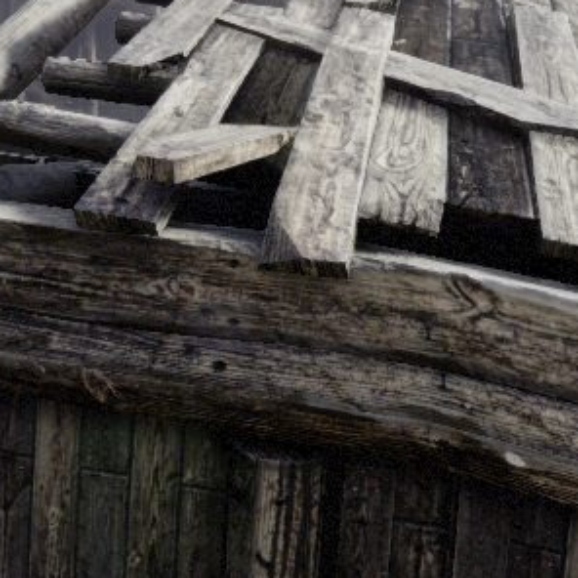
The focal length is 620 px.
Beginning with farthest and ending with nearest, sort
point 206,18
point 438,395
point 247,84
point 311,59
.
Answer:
point 206,18 > point 311,59 > point 247,84 > point 438,395

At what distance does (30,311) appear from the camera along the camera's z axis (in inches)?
111

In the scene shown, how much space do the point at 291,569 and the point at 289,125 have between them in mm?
2104

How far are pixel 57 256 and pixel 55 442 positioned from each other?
874 millimetres

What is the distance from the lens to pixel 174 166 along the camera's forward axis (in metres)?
2.32

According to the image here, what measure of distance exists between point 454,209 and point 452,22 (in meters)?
2.27

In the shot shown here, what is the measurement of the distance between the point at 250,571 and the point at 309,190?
66.0 inches

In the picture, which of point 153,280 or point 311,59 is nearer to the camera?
point 153,280

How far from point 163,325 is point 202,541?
1.02 metres

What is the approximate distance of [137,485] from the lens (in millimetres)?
2934

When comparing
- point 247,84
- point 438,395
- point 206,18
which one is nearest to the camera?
point 438,395

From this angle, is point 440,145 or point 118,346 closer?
point 118,346

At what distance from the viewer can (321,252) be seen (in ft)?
8.38

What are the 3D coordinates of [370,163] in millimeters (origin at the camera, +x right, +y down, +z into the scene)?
(392, -626, 3017)

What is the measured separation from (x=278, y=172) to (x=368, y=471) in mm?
1400

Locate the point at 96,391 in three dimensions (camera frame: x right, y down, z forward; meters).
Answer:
(-0.86, 0.44, 2.79)

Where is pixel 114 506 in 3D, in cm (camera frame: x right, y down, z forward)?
(-81, 99, 297)

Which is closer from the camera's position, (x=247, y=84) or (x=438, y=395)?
(x=438, y=395)

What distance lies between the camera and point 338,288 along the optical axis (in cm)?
264

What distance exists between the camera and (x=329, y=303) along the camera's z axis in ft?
8.73

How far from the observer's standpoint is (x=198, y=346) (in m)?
2.72

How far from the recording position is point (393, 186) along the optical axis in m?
2.88

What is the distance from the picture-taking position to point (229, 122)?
127 inches
